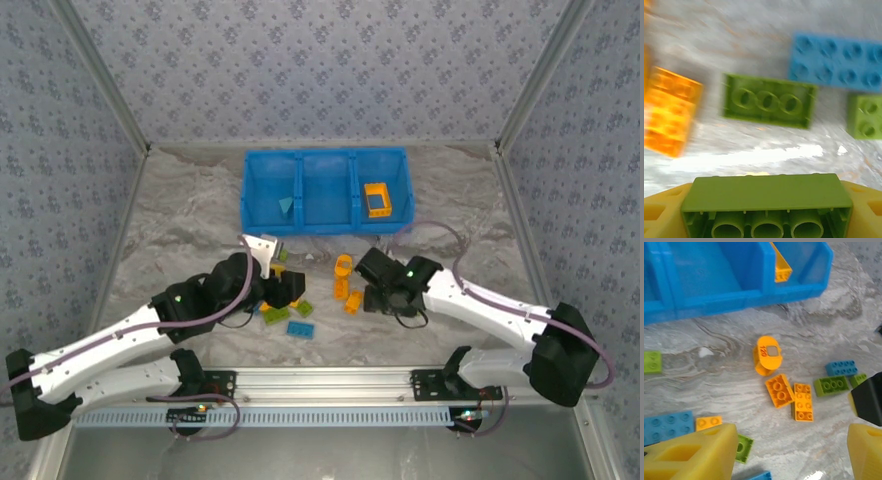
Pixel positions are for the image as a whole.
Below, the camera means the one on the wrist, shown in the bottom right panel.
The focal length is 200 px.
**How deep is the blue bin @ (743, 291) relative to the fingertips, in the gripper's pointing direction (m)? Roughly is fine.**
Close to 0.27 m.

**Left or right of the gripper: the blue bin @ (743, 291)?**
I'm going with left.

